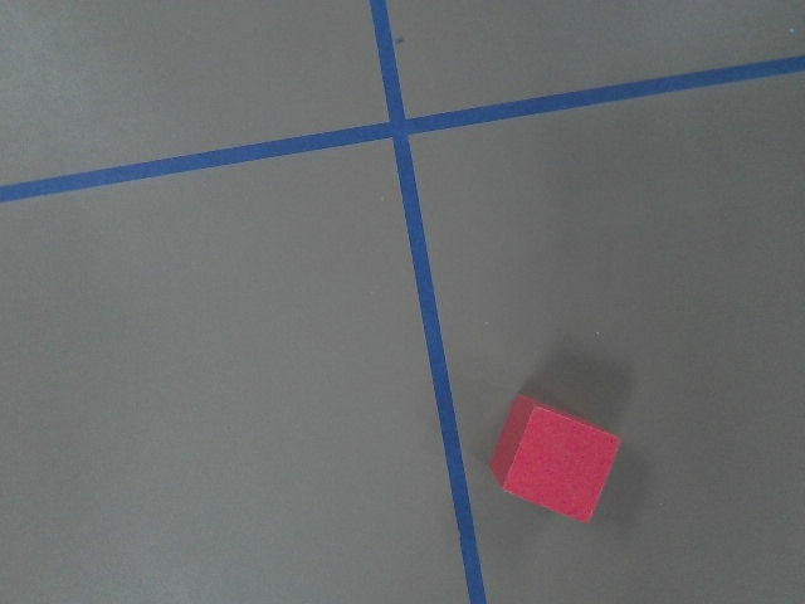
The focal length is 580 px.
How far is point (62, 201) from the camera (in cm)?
36.7
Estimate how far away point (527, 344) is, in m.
0.367
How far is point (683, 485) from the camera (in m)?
0.365
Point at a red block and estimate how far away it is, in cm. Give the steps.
Pixel: (555, 458)
Endpoints: (536, 502), (570, 415)
Apparent size = √((570 - 536)² + (502 - 415)²) = 93 px
Actual size ≈ 5.0 cm
Distance = focal length × actual size / apparent size = 580 × 5.0 / 93 = 31.2 cm
